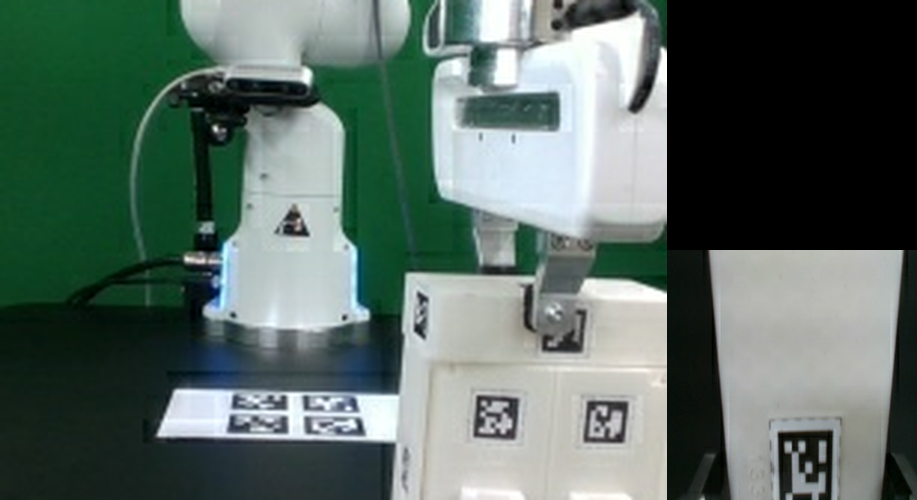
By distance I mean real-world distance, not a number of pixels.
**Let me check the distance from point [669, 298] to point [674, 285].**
11 millimetres

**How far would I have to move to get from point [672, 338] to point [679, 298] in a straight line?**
30 millimetres

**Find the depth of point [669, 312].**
210 millimetres

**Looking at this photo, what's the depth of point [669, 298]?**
207 millimetres

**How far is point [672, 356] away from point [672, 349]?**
5 millimetres

